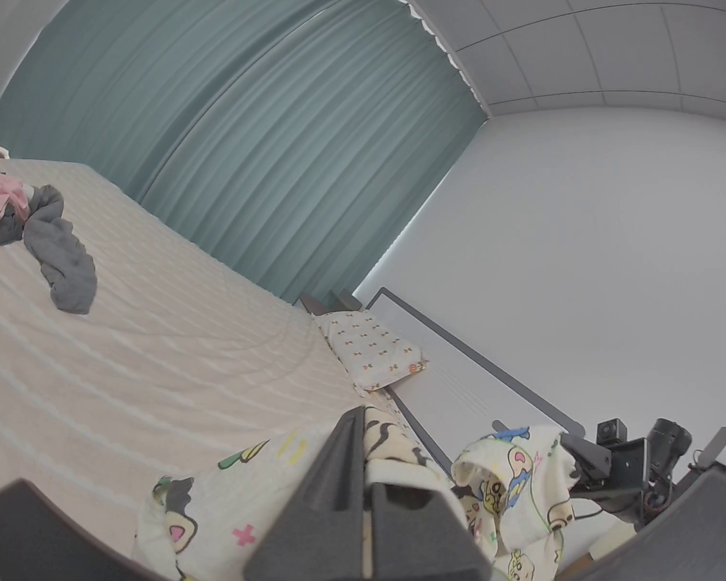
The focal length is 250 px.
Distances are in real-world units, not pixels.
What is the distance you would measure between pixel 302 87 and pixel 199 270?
4.409 feet

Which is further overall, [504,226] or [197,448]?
[504,226]

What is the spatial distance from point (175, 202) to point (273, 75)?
1031 millimetres

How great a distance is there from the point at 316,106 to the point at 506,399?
1.970 meters

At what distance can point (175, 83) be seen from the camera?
0.988 meters

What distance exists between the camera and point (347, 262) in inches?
77.54

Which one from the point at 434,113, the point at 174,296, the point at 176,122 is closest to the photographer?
the point at 174,296

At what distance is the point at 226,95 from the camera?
115.9 centimetres

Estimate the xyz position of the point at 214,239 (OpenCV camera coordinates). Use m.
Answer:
(-0.972, -0.326, 1.463)

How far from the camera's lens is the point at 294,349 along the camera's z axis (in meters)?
0.982

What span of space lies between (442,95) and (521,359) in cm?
214.8

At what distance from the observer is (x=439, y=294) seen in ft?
4.667

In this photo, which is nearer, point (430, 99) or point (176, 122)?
point (176, 122)

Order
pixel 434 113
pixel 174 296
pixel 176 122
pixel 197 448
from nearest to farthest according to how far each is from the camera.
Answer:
pixel 197 448
pixel 174 296
pixel 176 122
pixel 434 113

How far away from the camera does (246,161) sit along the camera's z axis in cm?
138.0

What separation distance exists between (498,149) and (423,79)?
849mm

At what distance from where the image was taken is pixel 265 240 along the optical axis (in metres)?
1.626

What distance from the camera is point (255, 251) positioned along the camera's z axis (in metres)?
1.618

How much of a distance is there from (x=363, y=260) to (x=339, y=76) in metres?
1.416

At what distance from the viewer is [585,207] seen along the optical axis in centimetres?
98.4

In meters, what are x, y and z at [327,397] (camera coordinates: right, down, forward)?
(-0.122, 0.365, 0.809)

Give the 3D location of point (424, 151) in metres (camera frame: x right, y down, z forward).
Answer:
(0.518, -1.165, 1.882)
